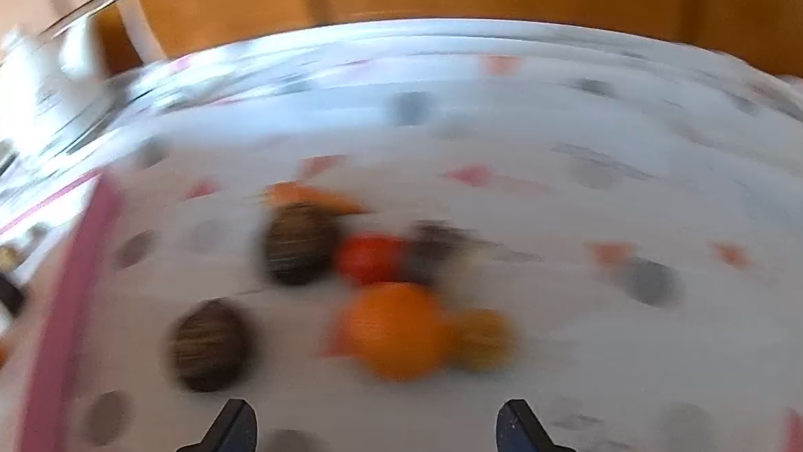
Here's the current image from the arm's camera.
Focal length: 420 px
Starting a slow downward pan at the top of the picture, which would a viewer see before the other: the tomato @ (367, 259) or the orange @ (397, 327)?
1. the orange
2. the tomato
2. the tomato
Cropping slivers off the image's lower edge, which object is lost sooner, the orange @ (397, 327) or the tomato @ (367, 259)?
1. the tomato
2. the orange
2. the orange
